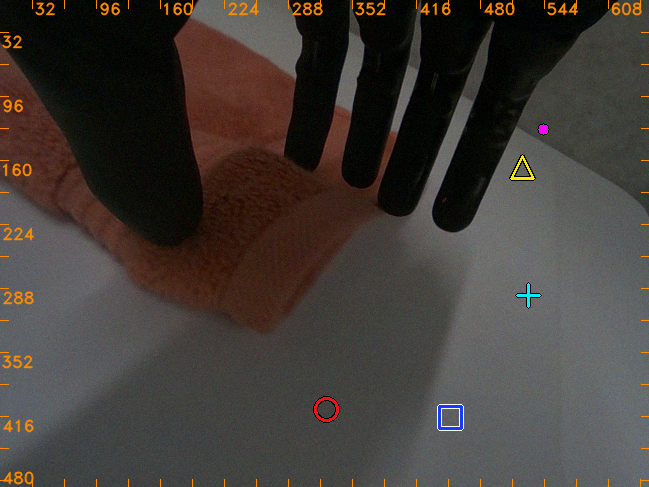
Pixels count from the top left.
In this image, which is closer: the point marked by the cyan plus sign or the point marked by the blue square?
the point marked by the blue square
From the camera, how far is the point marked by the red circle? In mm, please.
127 millimetres
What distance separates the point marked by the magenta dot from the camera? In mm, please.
555 millimetres
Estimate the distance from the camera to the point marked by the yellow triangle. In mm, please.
388 millimetres
